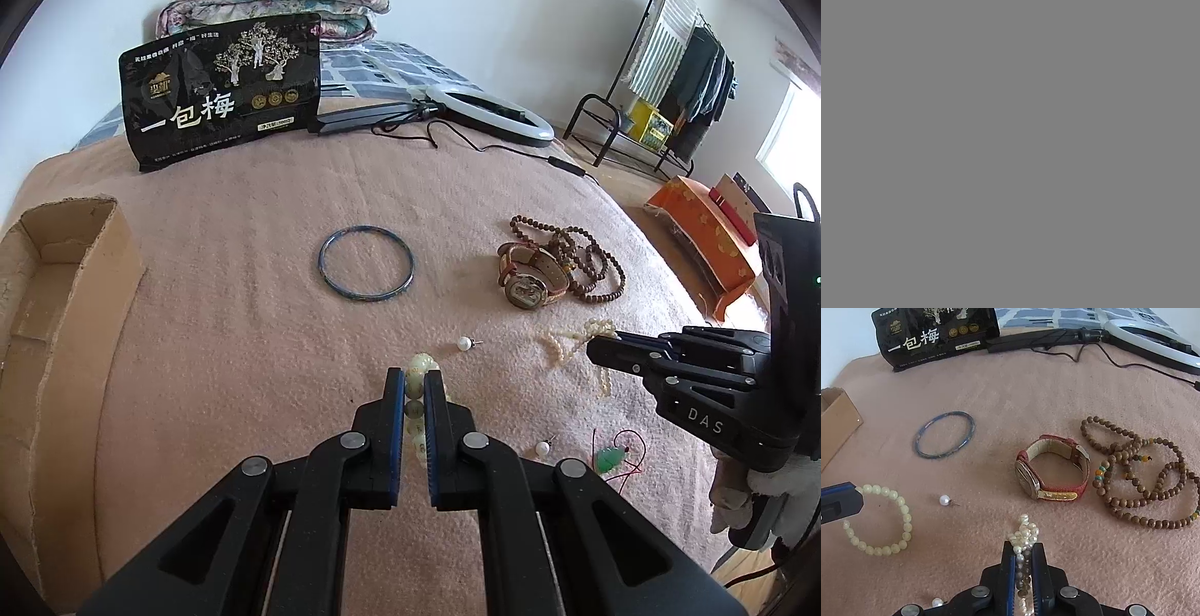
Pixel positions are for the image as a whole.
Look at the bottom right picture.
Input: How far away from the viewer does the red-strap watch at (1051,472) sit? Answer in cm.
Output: It's 18.8 centimetres away.
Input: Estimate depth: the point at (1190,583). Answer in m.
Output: 0.108 metres.
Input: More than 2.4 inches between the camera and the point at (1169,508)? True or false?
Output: true
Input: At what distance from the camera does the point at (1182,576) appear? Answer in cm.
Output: Somewhere near 11.3 centimetres.
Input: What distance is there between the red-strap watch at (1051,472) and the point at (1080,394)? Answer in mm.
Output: About 126 millimetres, straight-line.
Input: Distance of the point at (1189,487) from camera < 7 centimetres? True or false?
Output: false
